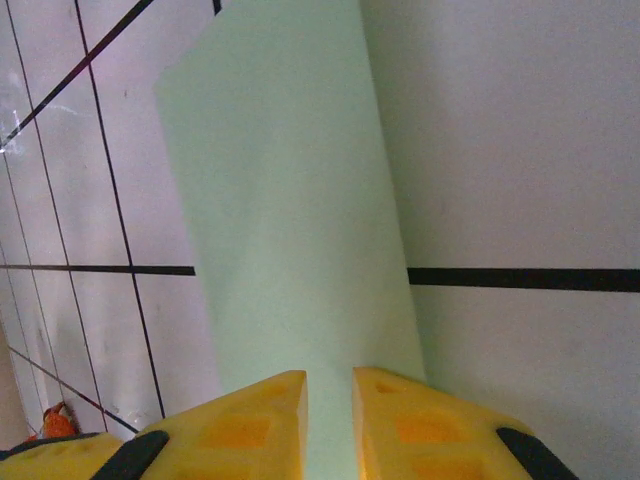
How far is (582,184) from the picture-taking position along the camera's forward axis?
0.066 metres

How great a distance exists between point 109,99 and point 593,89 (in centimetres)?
18.2

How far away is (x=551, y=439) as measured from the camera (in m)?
0.077

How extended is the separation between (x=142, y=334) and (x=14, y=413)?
0.477 metres

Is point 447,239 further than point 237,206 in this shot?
No

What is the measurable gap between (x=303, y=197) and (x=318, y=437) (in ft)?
0.247

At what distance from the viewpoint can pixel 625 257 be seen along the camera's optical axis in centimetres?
6.4

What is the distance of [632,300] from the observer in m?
0.065

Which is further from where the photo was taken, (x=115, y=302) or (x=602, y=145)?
(x=115, y=302)

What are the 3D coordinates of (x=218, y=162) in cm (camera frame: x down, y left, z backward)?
(-2.7, 3.4, -13.1)

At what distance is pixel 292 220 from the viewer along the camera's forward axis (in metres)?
0.113

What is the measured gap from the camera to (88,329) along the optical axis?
0.257 metres

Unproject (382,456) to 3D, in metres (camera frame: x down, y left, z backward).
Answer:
(0.031, -0.009, -0.057)

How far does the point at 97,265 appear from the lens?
22.3cm

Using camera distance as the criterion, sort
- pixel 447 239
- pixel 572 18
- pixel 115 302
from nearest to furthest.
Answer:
pixel 572 18, pixel 447 239, pixel 115 302

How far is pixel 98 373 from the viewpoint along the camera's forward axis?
10.29 inches

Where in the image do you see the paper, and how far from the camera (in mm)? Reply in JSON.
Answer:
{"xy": [291, 191], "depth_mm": 111}

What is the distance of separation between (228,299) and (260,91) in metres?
0.072
